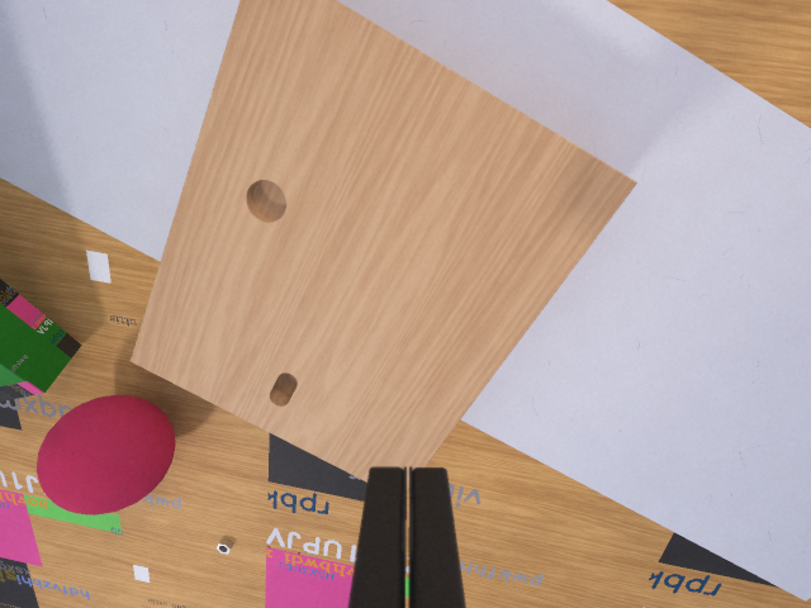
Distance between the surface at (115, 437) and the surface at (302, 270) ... 14.5 cm
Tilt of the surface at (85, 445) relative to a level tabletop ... 50 degrees
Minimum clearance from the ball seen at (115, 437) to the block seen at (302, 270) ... 3.7 cm
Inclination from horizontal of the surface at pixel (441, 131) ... 0 degrees
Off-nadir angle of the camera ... 22 degrees
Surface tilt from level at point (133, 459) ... 64 degrees
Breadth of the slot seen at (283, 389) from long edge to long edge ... 1.1 cm
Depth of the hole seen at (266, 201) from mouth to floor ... 0.7 cm
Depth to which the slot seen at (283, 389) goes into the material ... 1.1 cm
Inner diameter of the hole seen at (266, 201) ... 1.8 cm
